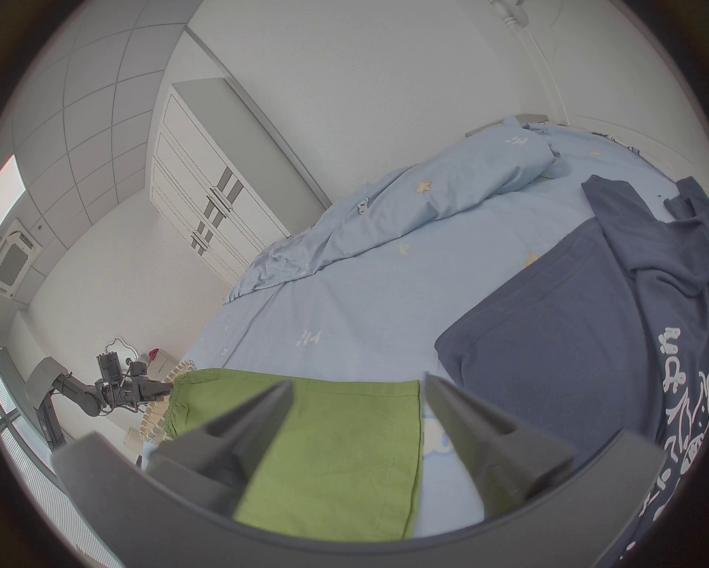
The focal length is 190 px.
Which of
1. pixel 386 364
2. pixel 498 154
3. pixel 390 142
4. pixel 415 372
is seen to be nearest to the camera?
pixel 415 372

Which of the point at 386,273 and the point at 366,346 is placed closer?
the point at 366,346

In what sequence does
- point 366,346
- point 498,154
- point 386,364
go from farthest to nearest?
point 498,154 → point 366,346 → point 386,364

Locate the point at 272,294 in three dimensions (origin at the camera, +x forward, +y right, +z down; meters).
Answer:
(0.608, -0.269, 0.034)

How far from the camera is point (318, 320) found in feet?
1.07

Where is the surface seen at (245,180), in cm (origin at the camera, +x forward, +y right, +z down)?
(103.7, -69.2, -66.4)

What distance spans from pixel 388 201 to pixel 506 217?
25.3cm

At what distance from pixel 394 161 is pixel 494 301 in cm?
132.4

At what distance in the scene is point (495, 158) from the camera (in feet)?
0.86

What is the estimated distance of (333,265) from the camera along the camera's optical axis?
1.545 ft

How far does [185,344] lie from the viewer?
2.02 meters

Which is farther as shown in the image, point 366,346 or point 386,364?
point 366,346

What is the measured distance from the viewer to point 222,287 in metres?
2.24

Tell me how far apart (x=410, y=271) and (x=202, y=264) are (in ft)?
8.73

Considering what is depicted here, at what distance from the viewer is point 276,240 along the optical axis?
1.35 m

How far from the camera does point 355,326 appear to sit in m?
0.26

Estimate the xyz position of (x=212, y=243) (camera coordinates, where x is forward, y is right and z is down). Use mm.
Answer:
(1660, -1441, -416)

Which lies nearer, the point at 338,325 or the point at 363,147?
the point at 338,325

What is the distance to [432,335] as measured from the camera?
0.18m

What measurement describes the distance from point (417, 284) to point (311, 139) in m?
1.50

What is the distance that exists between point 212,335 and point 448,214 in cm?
102.3

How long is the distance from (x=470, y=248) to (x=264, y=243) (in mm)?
1486

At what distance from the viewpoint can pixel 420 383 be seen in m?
0.15
